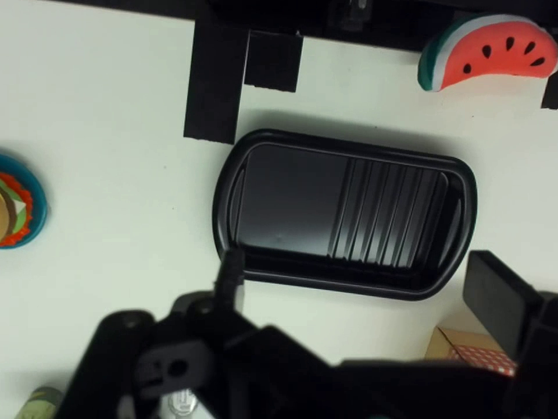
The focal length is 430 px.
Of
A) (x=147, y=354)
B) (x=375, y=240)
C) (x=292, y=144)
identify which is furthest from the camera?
(x=375, y=240)

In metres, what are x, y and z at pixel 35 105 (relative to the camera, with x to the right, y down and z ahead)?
(-0.230, -0.098, 0.400)

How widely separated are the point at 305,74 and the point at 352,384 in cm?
36.1

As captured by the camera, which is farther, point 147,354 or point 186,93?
point 186,93

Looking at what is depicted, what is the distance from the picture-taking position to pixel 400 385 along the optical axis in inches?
3.54

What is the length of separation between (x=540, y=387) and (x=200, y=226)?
15.19 inches

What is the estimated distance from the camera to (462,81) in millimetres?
411

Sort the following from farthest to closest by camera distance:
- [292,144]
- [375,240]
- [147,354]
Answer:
[375,240], [292,144], [147,354]

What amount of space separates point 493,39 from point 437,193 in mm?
148

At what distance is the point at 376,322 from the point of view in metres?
0.48

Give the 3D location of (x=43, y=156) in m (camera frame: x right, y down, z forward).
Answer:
(-0.230, -0.052, 0.414)

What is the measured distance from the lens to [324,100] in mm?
411

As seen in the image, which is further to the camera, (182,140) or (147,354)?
(182,140)

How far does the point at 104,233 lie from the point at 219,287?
35.3 centimetres

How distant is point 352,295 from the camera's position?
0.47m

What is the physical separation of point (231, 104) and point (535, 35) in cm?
27.0

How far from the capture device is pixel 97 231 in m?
0.44

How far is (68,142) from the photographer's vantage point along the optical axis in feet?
1.35

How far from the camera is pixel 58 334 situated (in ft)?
1.54

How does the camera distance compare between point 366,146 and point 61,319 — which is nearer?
point 366,146

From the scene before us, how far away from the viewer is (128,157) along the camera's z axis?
1.372 feet

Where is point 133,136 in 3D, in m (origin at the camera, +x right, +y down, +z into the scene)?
(-0.142, -0.071, 0.413)

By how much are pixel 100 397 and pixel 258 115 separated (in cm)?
35.3
